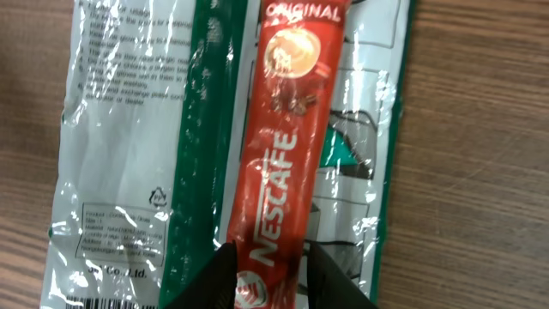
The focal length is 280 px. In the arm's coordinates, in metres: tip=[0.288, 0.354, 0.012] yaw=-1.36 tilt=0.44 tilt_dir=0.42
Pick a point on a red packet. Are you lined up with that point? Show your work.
Red packet: at (304, 24)
Where the gripper would land: (271, 256)
Error right in the picture ≈ 0.010 m
Error up in the picture ≈ 0.078 m
Picture right, in the arm's axes = (cos(yaw), sin(yaw)) = (cos(-1.36), sin(-1.36)) = (0.209, -0.978)
Picture up, in the arm's axes = (-sin(yaw), cos(yaw)) = (0.978, 0.209)
Move = error right × picture right + error up × picture up = 0.010 × (0.209, -0.978) + 0.078 × (0.978, 0.209) = (0.078, 0.007) m
Goal = tip + move = (0.288, 0.354) + (0.078, 0.007) = (0.366, 0.361) m
Distance to move = √(0.078² + 0.007²) = 0.078 m
Lined up (within 0.02 m)? 0.078 ≥ 0.02, so no
